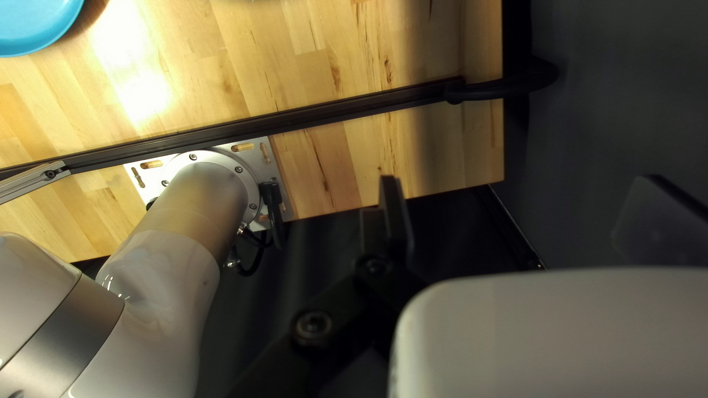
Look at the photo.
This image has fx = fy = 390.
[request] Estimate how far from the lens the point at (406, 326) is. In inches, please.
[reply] 3 inches
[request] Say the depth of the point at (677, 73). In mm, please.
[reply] 334 millimeters
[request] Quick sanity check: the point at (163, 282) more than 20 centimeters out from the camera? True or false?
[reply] True
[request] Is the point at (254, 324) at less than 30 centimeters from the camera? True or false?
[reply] False
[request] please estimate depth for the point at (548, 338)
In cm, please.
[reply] 7 centimeters
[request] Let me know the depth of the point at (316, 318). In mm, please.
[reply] 93 millimeters
